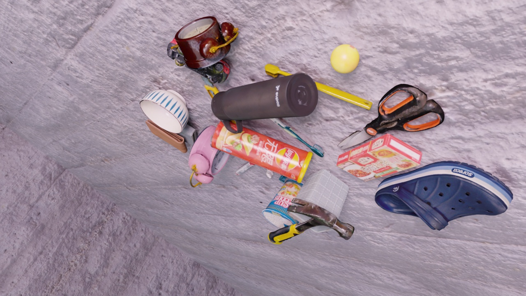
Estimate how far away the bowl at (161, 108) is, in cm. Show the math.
Opposite edges: (142, 110), (188, 110)
True size ≈ 10.9 cm
Apparent size = 188 - 142 = 46 px
Focal length ≈ 380 px
Distance = focal length * true size / apparent size = 380 * 10.9 / 46 = 90.0 cm
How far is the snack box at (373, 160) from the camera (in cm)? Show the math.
Opposite edges: (340, 168), (411, 146)
True size ≈ 13.6 cm
Apparent size = sqrt((411 - 340)^2 + (168 - 146)^2) = 74 px
Distance = focal length * true size / apparent size = 380 * 13.6 / 74 = 69.8 cm
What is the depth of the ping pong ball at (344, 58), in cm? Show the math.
Opposite edges: (330, 58), (359, 58)
True size ≈ 4.1 cm
Apparent size = 359 - 330 = 29 px
Distance = focal length * true size / apparent size = 380 * 4.1 / 29 = 53.7 cm
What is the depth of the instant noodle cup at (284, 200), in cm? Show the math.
Opposite edges: (302, 184), (273, 225)
True size ≈ 12.6 cm
Apparent size = sqrt((302 - 273)^2 + (225 - 184)^2) = 50 px
Distance = focal length * true size / apparent size = 380 * 12.6 / 50 = 95.8 cm
